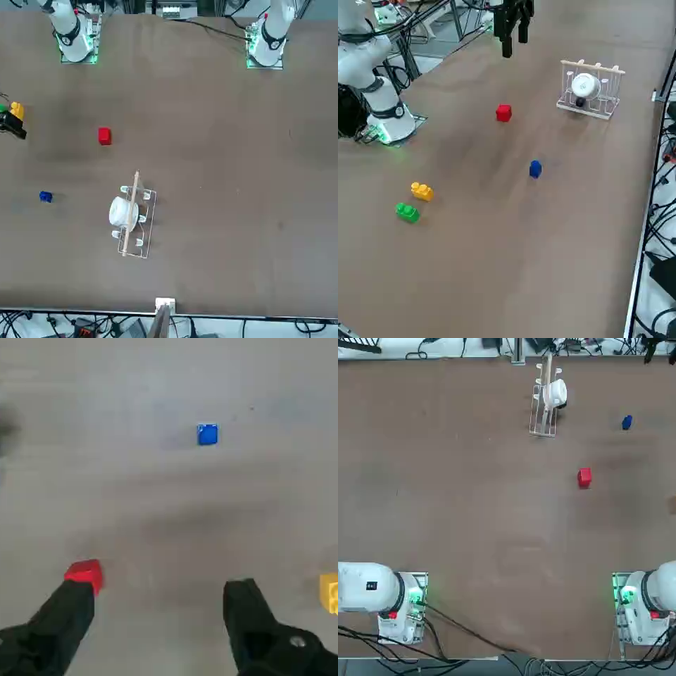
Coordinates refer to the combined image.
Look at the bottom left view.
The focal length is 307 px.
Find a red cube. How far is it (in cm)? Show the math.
Location: (85, 573)
Edge pixels: (71, 565), (103, 580)
Apparent size = sqrt((103 - 71)^2 + (580 - 565)^2) = 35 px
Real size: about 6.3 cm
Distance = focal length * real size / apparent size = 307 * 6.3 / 35 = 55.3 cm
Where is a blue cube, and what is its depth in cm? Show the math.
Location: (207, 433)
Edge pixels: (208, 423), (208, 445)
Apparent size = 445 - 423 = 22 px
Real size: about 3.6 cm
Distance = focal length * real size / apparent size = 307 * 3.6 / 22 = 50.2 cm
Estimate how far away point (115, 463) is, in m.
0.535
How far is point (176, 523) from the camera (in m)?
0.560
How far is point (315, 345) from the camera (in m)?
0.510
